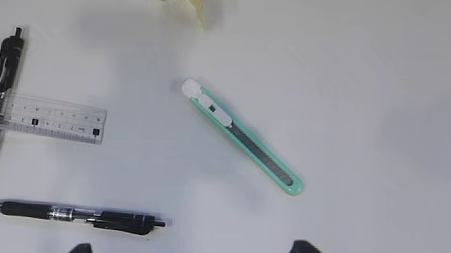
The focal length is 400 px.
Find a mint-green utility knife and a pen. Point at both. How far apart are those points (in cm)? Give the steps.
Mint-green utility knife: at (200, 96), depth ≈ 32.1 cm
Pen: at (137, 224), depth ≈ 31.8 cm
Offset across the image ≈ 11.4 cm
Depth offset = 32.1 − 31.8 = 0.3 cm
Distance = √(offset across the image² + depth offset²) = √(11.4² + 0.3²) = 11.4 cm
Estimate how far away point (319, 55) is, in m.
0.332
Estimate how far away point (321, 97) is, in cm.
32.9
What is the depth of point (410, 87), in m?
0.326
